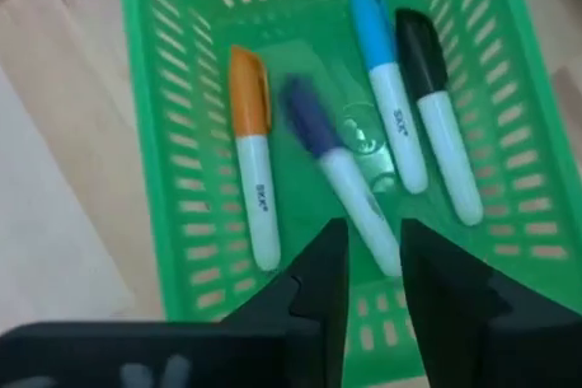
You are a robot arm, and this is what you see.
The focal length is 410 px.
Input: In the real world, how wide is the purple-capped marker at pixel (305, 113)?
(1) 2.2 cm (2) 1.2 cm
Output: (2)
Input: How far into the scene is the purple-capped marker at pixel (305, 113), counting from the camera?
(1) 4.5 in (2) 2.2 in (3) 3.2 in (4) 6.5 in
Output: (4)
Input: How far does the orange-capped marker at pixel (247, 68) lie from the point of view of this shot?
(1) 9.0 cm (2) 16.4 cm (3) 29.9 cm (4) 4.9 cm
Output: (2)
